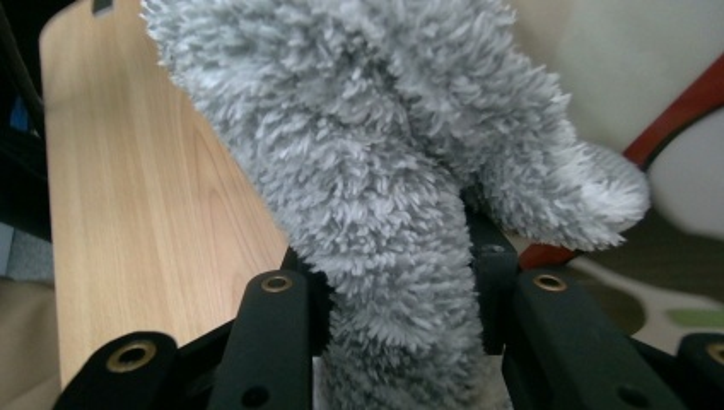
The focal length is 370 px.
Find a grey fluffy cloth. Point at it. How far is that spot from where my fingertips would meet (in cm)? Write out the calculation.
Where the fingertips would meet: at (390, 233), depth ≈ 11.2 cm
Grey fluffy cloth: at (378, 106), depth ≈ 7.0 cm
Forward = object depth - fingertip depth = 7.0 - 11.2 = -4.2 cm
Right of the fingertips ≈ -0.6 cm
Down from the fingertips ≈ -2.7 cm
Straight-line distance = sqrt(forward^2 + right^2 + down^2) = sqrt((-4.2)^2 + (-0.6)^2 + (-2.7)^2) = 5.0 cm
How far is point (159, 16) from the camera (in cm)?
7.0
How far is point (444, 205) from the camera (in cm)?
7.5
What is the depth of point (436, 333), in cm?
7.3
